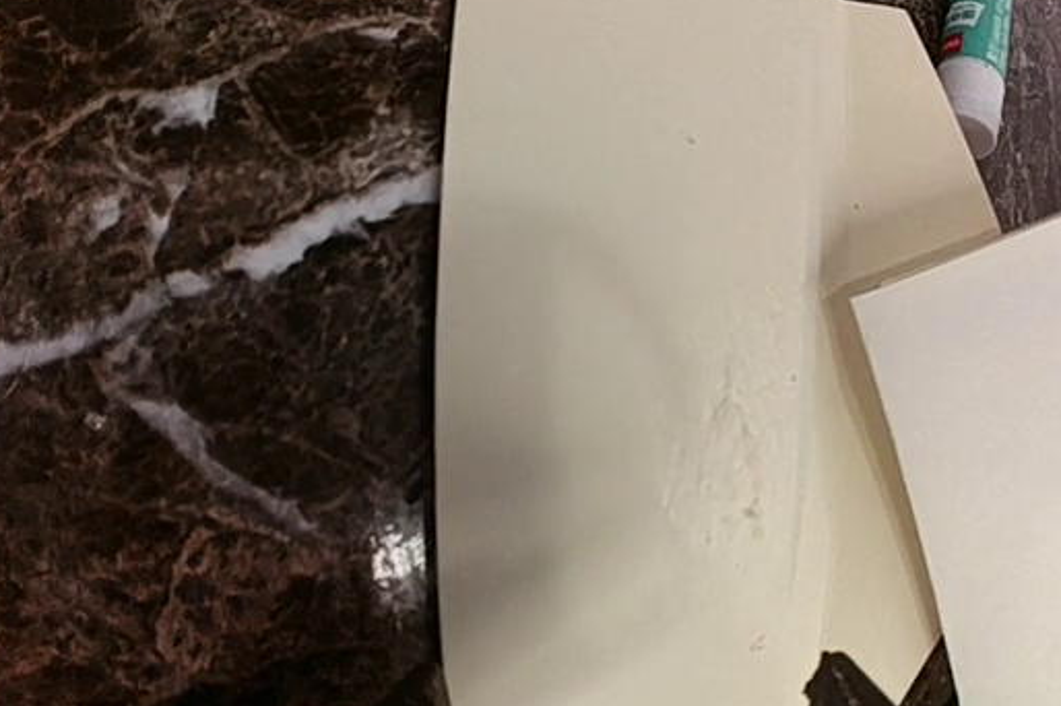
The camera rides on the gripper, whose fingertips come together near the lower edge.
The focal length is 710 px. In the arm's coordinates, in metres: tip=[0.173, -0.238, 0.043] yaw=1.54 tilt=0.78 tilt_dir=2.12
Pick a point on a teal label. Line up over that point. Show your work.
Teal label: pixel (979, 11)
Where the gripper would land: (518, 622)
Gap right in the picture ≈ 0.160 m
Gap up in the picture ≈ 0.148 m
Picture right, in the arm's axes = (cos(yaw), sin(yaw)) = (cos(1.54), sin(1.54)) = (0.031, 1.000)
Picture up, in the arm's axes = (-sin(yaw), cos(yaw)) = (-1.000, 0.031)
Move = gap right · picture right + gap up · picture up = 0.160 · (0.031, 1.000) + 0.148 · (-1.000, 0.031) = (-0.143, 0.165) m
New position = tip + move = (0.173, -0.238) + (-0.143, 0.165) = (0.030, -0.073) m
Distance to move = √((-0.143)² + 0.165²) = 0.218 m
Lined up to begin with (within 0.02 m)? 0.218 ≥ 0.02, so no
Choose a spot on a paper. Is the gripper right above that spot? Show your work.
Paper: pixel (1016, 351)
Where the gripper would land: (518, 622)
Gap right in the picture ≈ 0.110 m
Gap up in the picture ≈ 0.042 m
Picture right, in the arm's axes = (cos(yaw), sin(yaw)) = (cos(1.54), sin(1.54)) = (0.031, 1.000)
Picture up, in the arm's axes = (-sin(yaw), cos(yaw)) = (-1.000, 0.031)
Move = gap right · picture right + gap up · picture up = 0.110 · (0.031, 1.000) + 0.042 · (-1.000, 0.031) = (-0.039, 0.111) m
New position = tip + move = (0.173, -0.238) + (-0.039, 0.111) = (0.134, -0.127) m
Distance to move = √((-0.039)² + 0.111²) = 0.118 m
Lined up (within 0.02 m)? 0.118 ≥ 0.02, so no
